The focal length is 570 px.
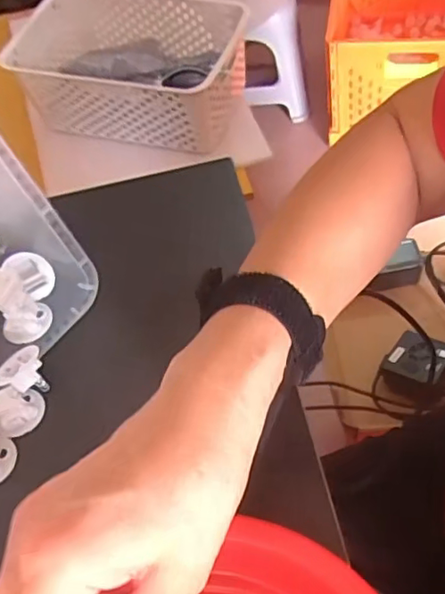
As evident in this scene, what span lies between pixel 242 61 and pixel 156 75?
12.7 cm

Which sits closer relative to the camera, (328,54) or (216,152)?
(216,152)

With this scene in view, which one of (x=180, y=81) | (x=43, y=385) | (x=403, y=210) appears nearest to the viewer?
(x=403, y=210)

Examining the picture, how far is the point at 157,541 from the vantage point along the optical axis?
0.199 meters

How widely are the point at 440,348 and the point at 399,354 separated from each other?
5.4cm

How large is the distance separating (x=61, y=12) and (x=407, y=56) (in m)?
0.811

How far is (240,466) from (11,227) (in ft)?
0.924

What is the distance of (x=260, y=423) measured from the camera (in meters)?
0.229

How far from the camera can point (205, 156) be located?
874mm

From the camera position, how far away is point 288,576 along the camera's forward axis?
0.274 m

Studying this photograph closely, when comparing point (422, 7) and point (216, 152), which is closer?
point (216, 152)

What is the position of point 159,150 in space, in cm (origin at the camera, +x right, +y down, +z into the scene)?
(-8.8, -21.1, 89.8)

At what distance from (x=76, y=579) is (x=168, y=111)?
2.371ft

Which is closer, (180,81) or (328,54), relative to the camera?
(180,81)

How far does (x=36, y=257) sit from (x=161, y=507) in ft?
0.848

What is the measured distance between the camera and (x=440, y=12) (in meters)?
1.913

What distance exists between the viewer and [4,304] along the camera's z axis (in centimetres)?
39.4

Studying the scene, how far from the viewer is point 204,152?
86.7 centimetres

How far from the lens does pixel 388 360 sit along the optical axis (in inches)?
29.05

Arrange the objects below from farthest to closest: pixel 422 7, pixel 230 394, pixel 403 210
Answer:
pixel 422 7 > pixel 403 210 > pixel 230 394

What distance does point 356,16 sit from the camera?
1998mm

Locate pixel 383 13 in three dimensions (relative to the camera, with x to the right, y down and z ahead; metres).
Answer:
(0.552, -0.939, 1.993)

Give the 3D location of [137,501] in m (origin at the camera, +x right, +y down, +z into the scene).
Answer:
(-0.029, 0.073, 0.200)
